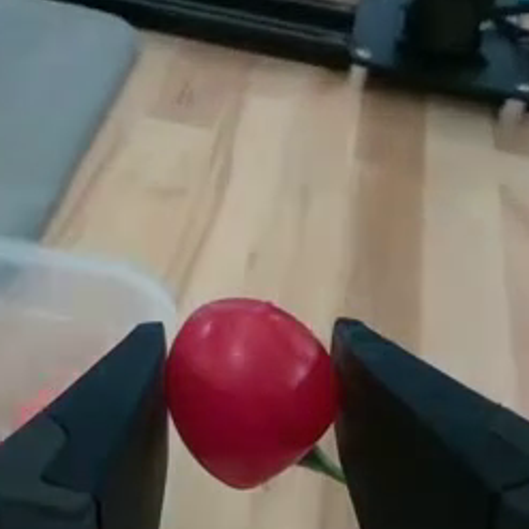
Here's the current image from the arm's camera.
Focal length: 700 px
1. Teleop here, how wide is the red tomato located at x=249, y=365 so I can set the jaws? Don't use digits.
Two centimetres.
2. If I'm looking through this camera, how far away is the red tomato located at x=249, y=365? Don't use digits.
Nine centimetres.
